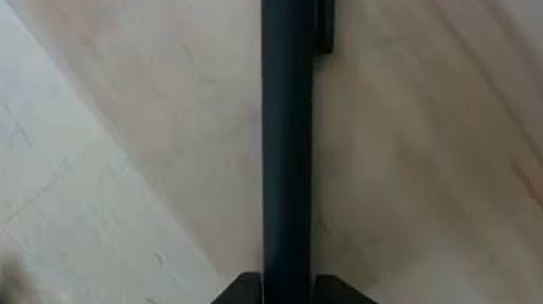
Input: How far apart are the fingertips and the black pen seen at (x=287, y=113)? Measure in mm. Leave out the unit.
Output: 40
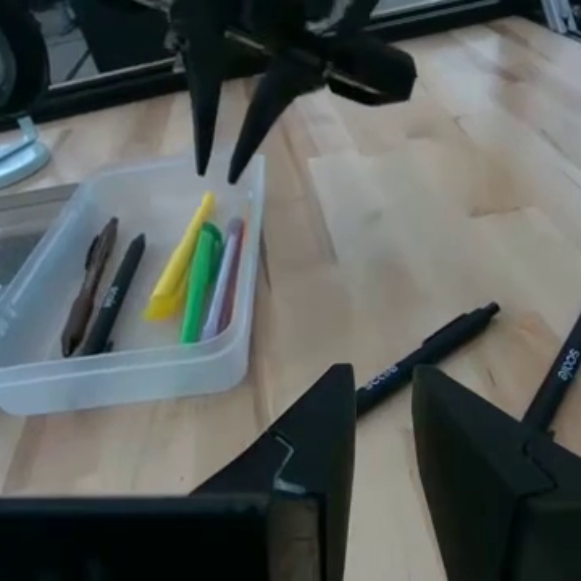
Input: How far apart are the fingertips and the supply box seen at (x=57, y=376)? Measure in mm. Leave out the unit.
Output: 198
